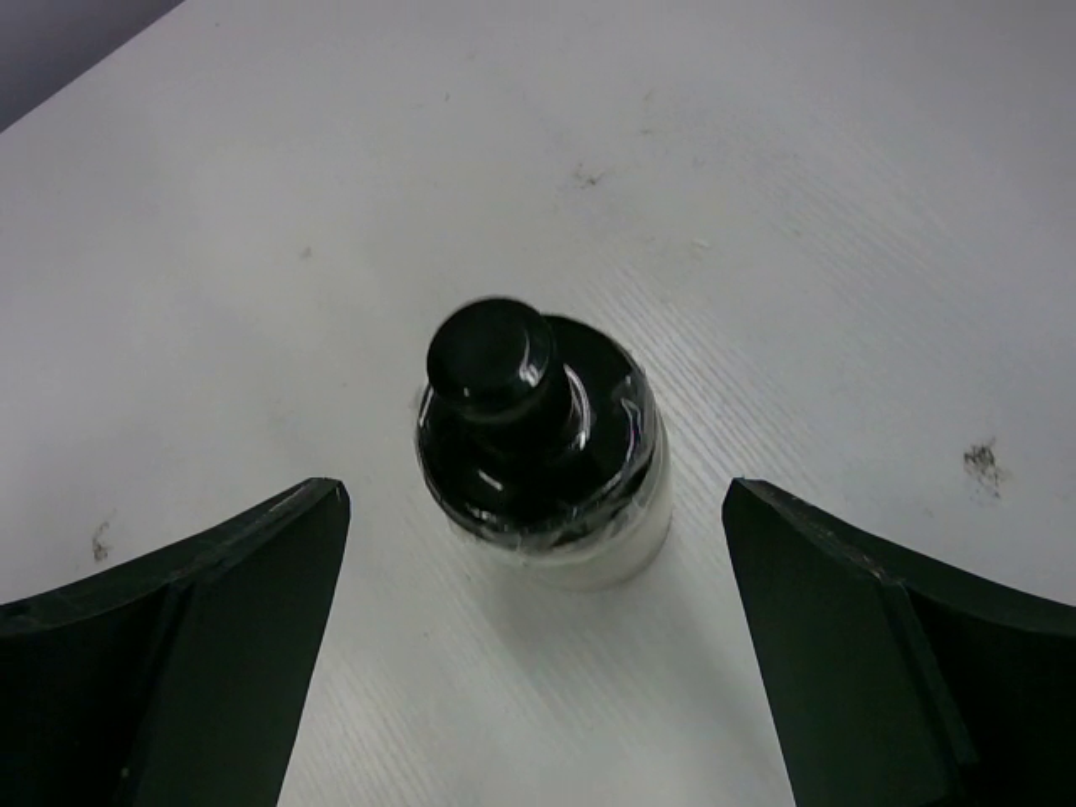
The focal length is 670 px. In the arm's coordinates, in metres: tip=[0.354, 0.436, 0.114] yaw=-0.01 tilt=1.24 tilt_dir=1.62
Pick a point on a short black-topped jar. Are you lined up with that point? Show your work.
Short black-topped jar: at (538, 444)
Going straight down, the gripper lands at: (532, 493)
Offset right in the image ~ 0.005 m
Offset up in the image ~ 0.005 m
Image right, in the arm's axes = (cos(yaw), sin(yaw)) = (cos(-0.01), sin(-0.01)) = (1.000, -0.010)
Image up, in the arm's axes = (-sin(yaw), cos(yaw)) = (0.010, 1.000)
Move = offset right * image right + offset up * image up = 0.005 * (1.000, -0.010) + 0.005 * (0.010, 1.000) = (0.005, 0.005) m
New position = tip + move = (0.354, 0.436) + (0.005, 0.005) = (0.359, 0.441) m
Length of the move = sqrt(0.005**2 + 0.005**2) = 0.007 m
Lined up (within 0.02 m)? 0.007 < 0.02, so yes
